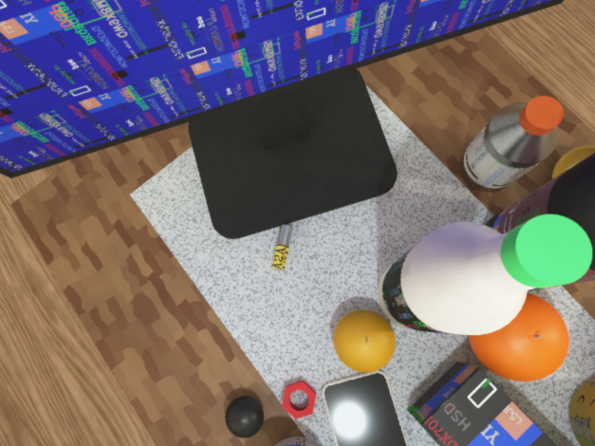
Depth check: which is nearer the camera, the battery located at 282,247 or the bottle located at 511,143?
1) the battery
2) the bottle

2) the bottle

Depth check: which is nearer the camera, point 584,36 or the ball located at 244,417?
1) point 584,36
2) the ball located at 244,417

2) the ball located at 244,417

Depth check: which is nearer the camera, point 220,207 or point 471,24?
1) point 471,24
2) point 220,207

1) point 471,24

Depth check: which is nearer the camera, point 160,363 or point 470,267?
1) point 470,267
2) point 160,363

1) point 470,267

Is the gap between the camera and point 72,246 smaller than 0.3 m?
1) Yes
2) No

2) No

Estimate the distance between the camera and point 368,116.
1) 0.26 m
2) 0.37 m
3) 0.52 m
4) 0.75 m

3) 0.52 m

